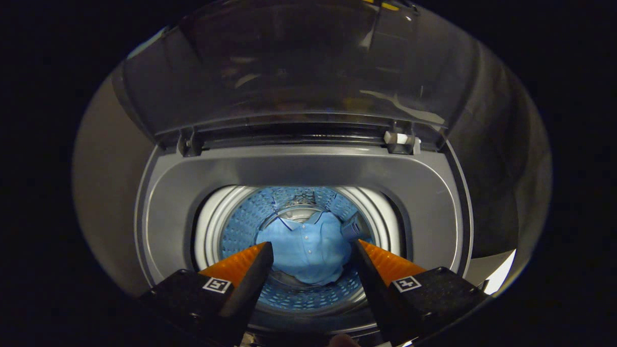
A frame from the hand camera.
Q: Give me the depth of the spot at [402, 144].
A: 123 mm.
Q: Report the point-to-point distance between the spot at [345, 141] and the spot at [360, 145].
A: 13 mm.
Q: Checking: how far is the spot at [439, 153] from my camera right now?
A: 128 mm.
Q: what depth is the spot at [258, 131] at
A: 141 mm.
